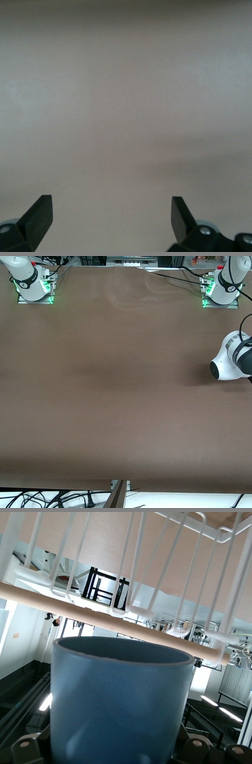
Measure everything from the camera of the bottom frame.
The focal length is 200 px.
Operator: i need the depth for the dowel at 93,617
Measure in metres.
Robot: 0.185 m
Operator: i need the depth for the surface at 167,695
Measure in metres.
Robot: 0.084 m
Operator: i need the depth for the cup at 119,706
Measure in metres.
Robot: 0.079 m
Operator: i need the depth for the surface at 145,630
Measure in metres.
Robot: 0.195 m
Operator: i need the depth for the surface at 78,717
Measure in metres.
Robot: 0.084 m
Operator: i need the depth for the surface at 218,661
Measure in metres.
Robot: 0.205 m
